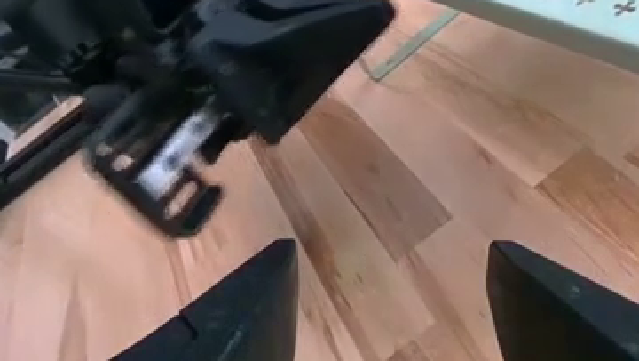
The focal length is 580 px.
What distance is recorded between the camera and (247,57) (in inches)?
9.39

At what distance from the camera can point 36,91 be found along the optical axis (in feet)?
2.231

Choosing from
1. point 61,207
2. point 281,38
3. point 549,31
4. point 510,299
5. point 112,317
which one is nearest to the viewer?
point 510,299

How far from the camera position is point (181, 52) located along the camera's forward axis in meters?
0.250

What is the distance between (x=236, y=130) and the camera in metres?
0.264

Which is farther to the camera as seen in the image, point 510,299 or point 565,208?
point 565,208

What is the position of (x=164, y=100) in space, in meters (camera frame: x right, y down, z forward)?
(-0.066, -0.034, 0.247)

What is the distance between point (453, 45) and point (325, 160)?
0.459 feet

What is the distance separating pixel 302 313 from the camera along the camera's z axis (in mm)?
361

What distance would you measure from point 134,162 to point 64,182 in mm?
526

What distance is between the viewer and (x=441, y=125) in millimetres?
404

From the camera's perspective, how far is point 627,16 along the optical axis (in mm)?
174

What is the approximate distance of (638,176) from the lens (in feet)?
0.967

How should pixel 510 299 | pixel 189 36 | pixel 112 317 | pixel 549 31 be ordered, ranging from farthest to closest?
1. pixel 112 317
2. pixel 189 36
3. pixel 549 31
4. pixel 510 299

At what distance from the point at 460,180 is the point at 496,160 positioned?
0.082 ft

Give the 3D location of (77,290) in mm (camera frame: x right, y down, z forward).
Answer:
(-215, 98, 522)

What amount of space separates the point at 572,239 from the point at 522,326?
0.228 meters

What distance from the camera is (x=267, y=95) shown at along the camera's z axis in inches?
9.80

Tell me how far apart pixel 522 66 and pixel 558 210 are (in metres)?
0.133

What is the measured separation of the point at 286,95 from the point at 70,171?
545mm

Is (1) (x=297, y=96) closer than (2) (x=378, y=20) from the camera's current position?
No

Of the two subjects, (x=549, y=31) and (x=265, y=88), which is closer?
(x=549, y=31)

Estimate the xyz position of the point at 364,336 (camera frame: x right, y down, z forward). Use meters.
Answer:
(0.026, 0.088, 0.325)
